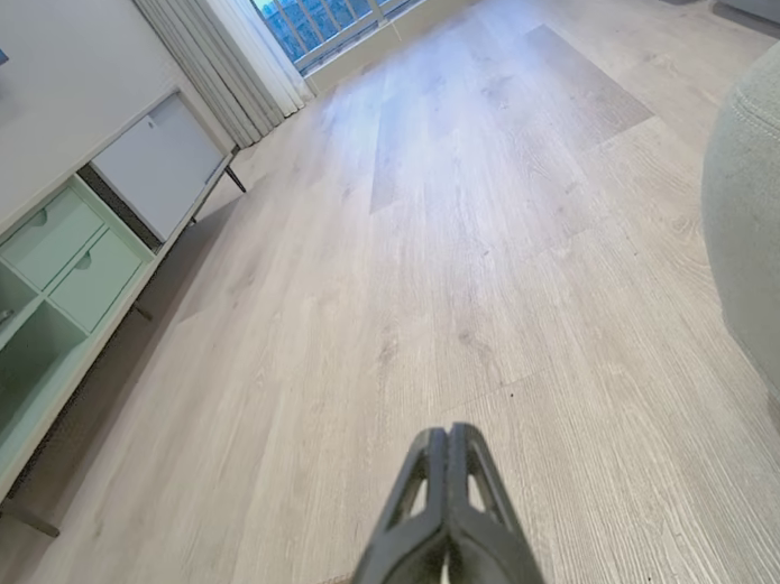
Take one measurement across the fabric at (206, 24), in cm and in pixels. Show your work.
Physical span ≈ 51.2 cm
Opposite edges: (170, 50), (239, 1)
Span in the image = √((239 - 170)² + (50 - 1)²) = 85 px
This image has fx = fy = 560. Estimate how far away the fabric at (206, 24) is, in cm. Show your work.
Depth = focal length · physical span / span in the image = 560 · 51.2 / 85 = 337.3 cm
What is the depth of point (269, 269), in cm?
176.5
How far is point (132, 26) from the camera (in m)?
3.074
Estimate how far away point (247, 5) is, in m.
3.372
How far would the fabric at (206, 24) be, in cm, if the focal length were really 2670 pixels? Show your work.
Depth = focal length · physical span / span in the image = 2670 · 51.2 / 85 = 1608.3 cm
